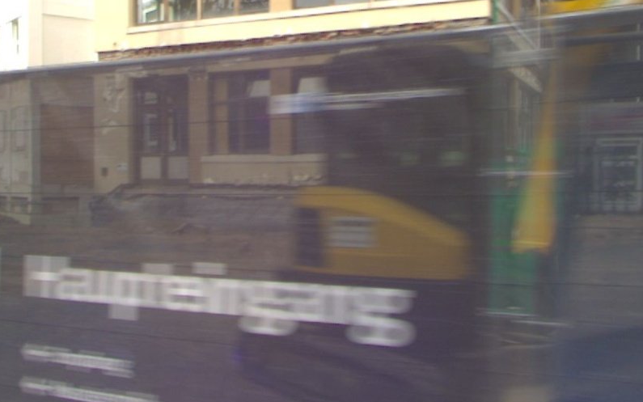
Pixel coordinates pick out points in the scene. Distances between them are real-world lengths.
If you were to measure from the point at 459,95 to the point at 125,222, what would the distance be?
134 cm

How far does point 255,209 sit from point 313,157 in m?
0.29

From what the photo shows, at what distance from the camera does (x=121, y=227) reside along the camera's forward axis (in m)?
3.02

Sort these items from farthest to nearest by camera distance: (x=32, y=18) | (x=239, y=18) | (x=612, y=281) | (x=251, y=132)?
(x=32, y=18), (x=239, y=18), (x=251, y=132), (x=612, y=281)

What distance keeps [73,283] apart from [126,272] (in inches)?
10.6

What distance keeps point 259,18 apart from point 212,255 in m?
22.4

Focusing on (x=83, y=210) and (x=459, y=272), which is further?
(x=83, y=210)

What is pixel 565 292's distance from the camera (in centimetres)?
526

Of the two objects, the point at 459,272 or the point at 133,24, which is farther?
the point at 133,24

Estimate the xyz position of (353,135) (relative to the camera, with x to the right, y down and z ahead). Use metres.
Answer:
(0.10, -0.21, 2.71)

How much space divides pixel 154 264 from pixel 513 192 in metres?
1.30

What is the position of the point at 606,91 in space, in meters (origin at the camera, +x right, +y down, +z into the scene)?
(0.82, -0.31, 2.40)

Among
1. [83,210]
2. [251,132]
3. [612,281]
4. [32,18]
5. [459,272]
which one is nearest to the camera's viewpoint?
[612,281]

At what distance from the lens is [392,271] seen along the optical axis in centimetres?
262

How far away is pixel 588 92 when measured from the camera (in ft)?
7.94

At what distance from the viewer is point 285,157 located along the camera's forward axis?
9.25ft

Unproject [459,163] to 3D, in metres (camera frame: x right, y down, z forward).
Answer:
(0.43, -0.11, 2.56)

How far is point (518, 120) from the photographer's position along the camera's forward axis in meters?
2.47

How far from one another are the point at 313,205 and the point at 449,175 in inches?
18.9

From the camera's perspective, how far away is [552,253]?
243 centimetres

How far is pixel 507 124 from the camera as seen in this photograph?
2.51 meters

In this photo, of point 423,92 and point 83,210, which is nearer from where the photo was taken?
point 423,92

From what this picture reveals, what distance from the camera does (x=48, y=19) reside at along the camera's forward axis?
3697cm
